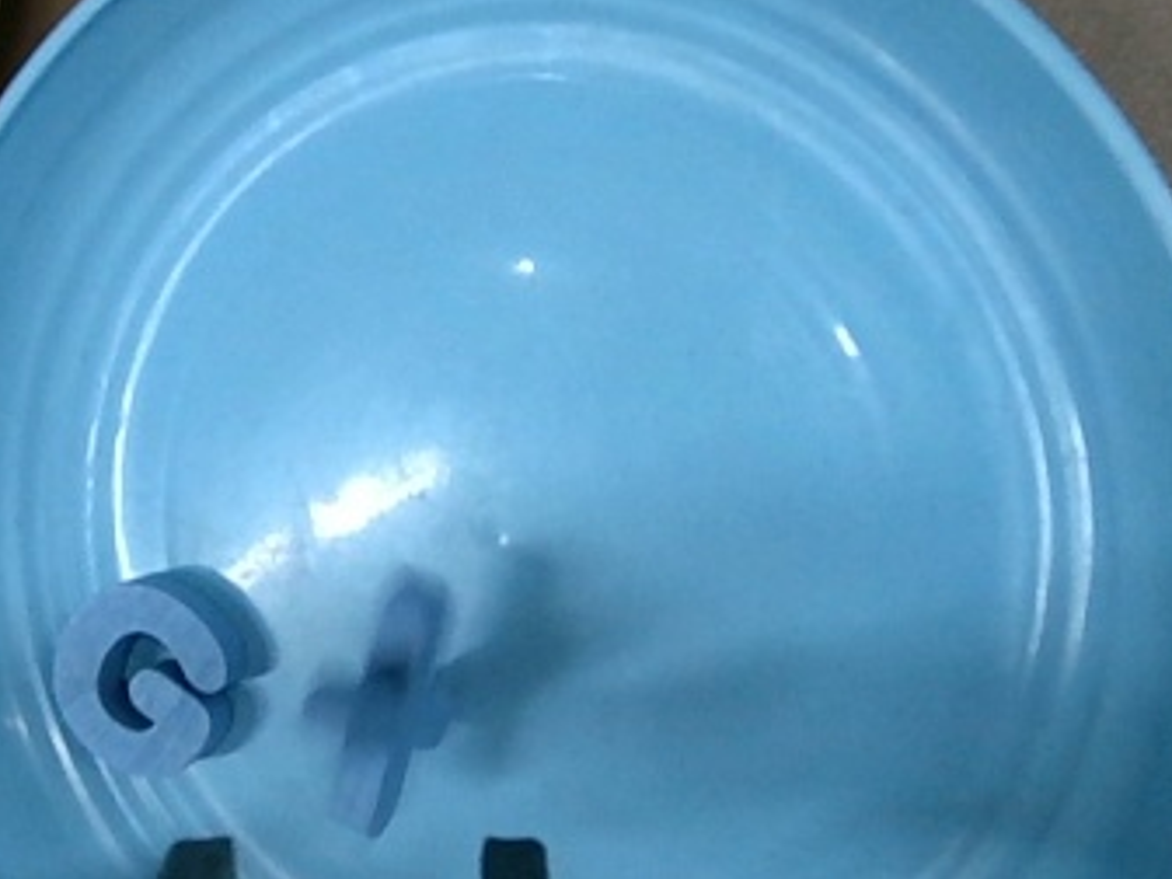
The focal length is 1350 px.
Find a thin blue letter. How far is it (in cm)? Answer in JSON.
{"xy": [388, 702], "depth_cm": 20.6}
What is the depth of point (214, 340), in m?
0.222
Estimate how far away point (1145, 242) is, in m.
0.155
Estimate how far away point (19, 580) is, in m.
0.230
